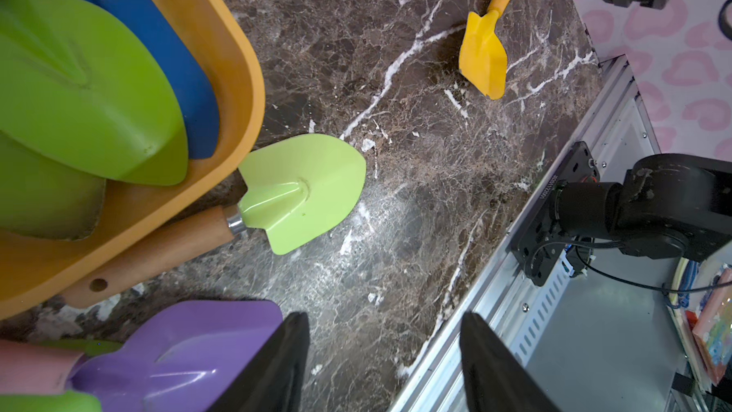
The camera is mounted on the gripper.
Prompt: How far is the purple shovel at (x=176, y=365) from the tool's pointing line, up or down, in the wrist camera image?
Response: 75mm down

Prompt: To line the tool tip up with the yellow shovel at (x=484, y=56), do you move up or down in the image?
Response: up

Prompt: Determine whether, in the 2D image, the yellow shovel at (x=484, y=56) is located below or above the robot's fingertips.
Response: above

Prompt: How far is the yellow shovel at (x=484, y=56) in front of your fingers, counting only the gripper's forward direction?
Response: approximately 259mm

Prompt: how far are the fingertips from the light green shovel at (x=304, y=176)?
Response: approximately 133mm

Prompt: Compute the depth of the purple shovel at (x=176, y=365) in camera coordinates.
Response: approximately 156mm

